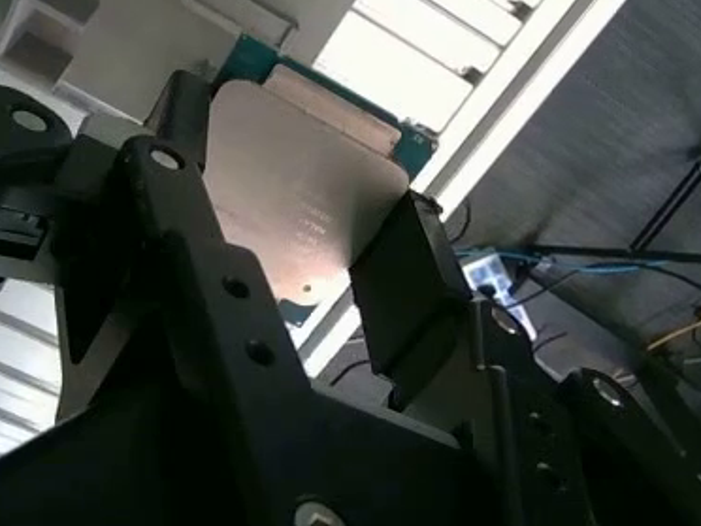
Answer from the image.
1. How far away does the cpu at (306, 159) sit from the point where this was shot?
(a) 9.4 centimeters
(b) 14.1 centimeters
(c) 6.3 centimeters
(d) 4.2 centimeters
b
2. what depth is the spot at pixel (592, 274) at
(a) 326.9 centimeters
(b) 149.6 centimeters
b
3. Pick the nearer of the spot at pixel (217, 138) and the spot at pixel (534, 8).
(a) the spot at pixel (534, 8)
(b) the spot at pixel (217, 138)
b
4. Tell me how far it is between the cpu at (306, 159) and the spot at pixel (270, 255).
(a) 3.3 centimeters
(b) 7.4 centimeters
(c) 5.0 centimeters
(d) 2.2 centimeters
d
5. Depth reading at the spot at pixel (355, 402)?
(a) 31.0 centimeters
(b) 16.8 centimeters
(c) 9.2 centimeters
c
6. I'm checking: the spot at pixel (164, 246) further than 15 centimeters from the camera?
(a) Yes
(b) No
b
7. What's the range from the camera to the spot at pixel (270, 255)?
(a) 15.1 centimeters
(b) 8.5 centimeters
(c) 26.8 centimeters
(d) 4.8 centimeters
a
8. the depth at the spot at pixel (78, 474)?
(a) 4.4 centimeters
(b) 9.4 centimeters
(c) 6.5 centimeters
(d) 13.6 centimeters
c
